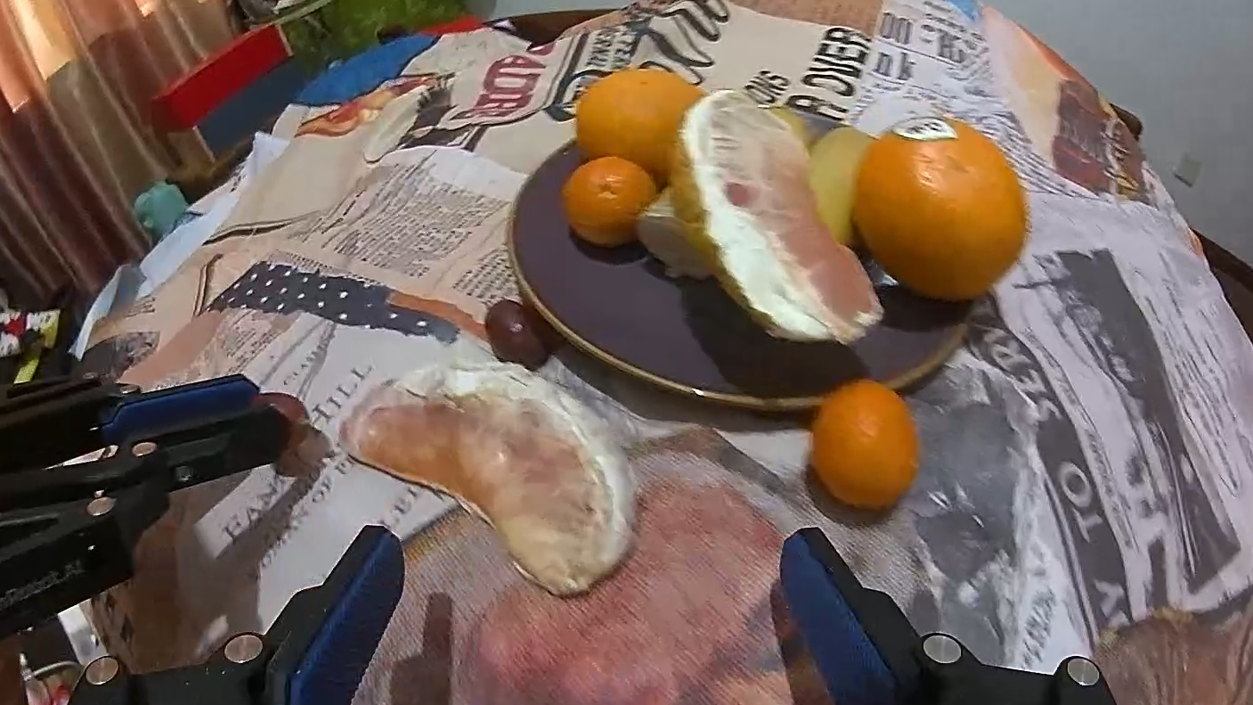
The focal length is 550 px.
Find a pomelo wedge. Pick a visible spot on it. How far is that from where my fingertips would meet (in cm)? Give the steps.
Where the fingertips would meet: pixel (593, 547), depth ≈ 12.9 cm
Pomelo wedge: pixel (508, 464), depth ≈ 15.3 cm
Ahead = object depth − fingertip depth = 15.3 − 12.9 = 2.4 cm
Right of the fingertips ≈ -2.4 cm
Down from the fingertips ≈ -1.7 cm
Total distance = √(ahead² + right² + down²) = √(2.4² + (-2.4)² + (-1.7)²) = 3.8 cm
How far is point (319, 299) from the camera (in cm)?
22.3
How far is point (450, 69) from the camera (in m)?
0.811
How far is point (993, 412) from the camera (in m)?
0.147
